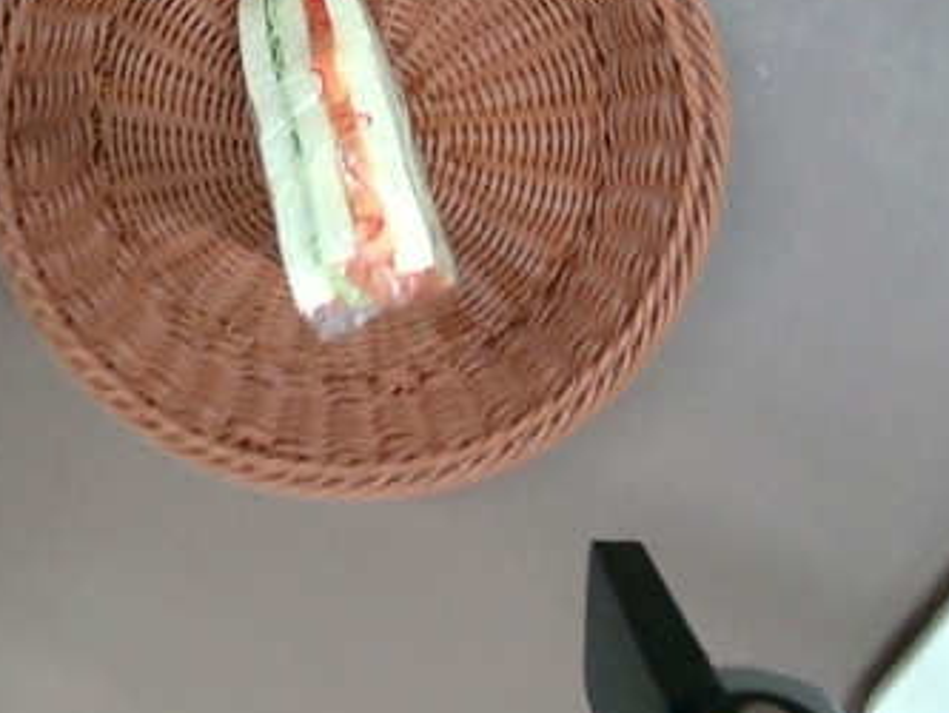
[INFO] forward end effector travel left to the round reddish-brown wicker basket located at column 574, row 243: 31.1 cm.
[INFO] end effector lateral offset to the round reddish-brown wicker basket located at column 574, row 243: 10.9 cm right.
